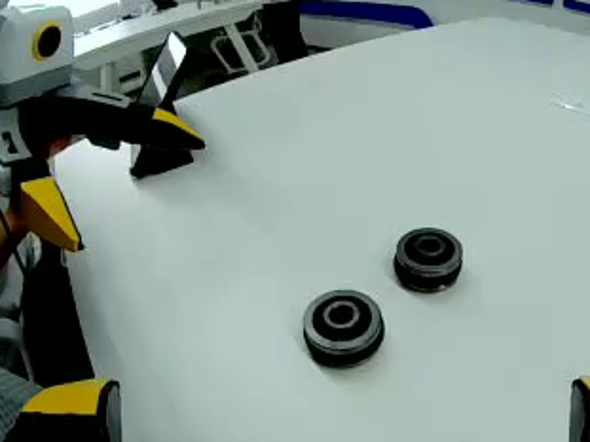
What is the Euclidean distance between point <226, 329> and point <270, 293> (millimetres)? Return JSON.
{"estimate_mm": 38}
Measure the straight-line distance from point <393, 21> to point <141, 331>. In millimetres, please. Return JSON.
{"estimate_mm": 3041}
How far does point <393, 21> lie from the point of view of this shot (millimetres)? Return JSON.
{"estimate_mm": 2707}
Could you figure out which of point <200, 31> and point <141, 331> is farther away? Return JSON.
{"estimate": "point <200, 31>"}
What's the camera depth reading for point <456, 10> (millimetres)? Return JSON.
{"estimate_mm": 2218}
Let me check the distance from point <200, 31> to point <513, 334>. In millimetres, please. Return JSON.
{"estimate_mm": 2063}
